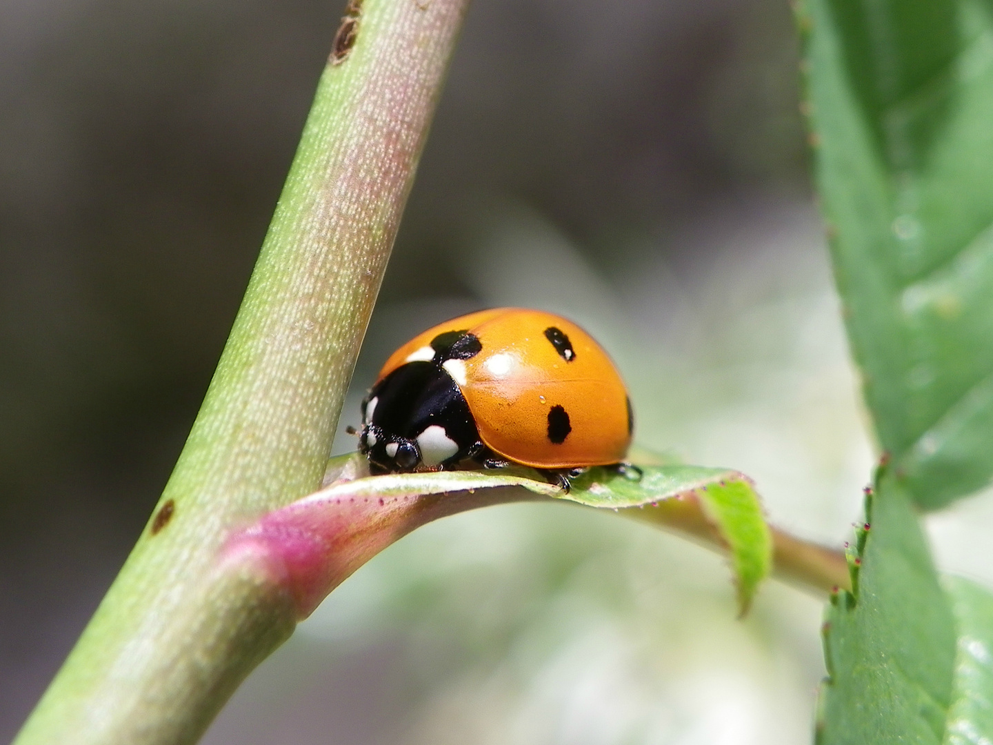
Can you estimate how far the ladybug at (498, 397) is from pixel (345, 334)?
0.012 m
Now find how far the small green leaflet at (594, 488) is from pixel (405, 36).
0.011 m
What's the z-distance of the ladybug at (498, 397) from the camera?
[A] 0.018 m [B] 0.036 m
B
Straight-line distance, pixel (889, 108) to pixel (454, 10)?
0.017 m
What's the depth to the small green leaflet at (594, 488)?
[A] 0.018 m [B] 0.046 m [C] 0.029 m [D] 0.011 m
C
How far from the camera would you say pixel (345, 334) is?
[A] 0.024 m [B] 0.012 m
A
